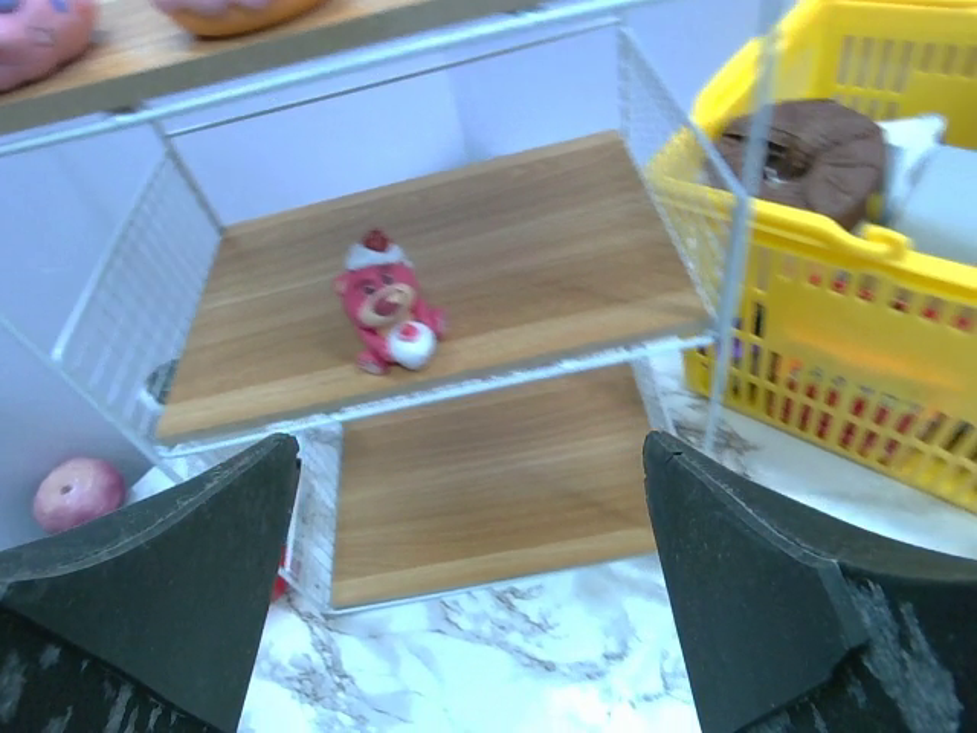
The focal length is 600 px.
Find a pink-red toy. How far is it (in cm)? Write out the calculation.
Location: (399, 327)
Endpoints: (369, 232), (409, 369)
Size in the image = √((409 - 369)² + (369 - 232)²) = 143 px
Physical size ≈ 6.6 cm
Depth = focal length × physical size / size in the image = 600 × 6.6 / 143 = 27.7 cm
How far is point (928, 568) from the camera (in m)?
0.064
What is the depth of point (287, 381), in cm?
31.7
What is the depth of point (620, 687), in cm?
41.8
